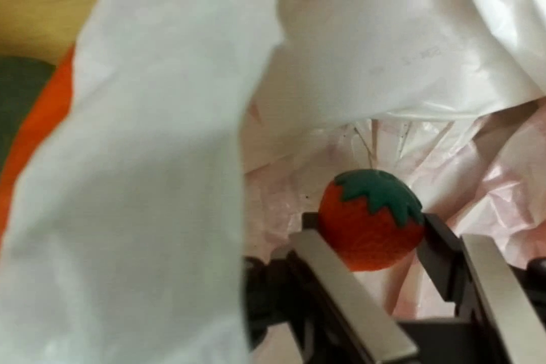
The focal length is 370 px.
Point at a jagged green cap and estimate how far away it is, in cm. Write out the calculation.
Location: (380, 189)
Endpoints: (339, 175), (421, 212)
Apparent size = sqrt((421 - 339)^2 + (212 - 175)^2) = 90 px
Physical size: about 3.8 cm
Depth = focal length * physical size / apparent size = 370 * 3.8 / 90 = 15.6 cm
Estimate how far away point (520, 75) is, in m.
0.174
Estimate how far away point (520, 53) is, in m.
0.156
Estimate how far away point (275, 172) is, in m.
0.215
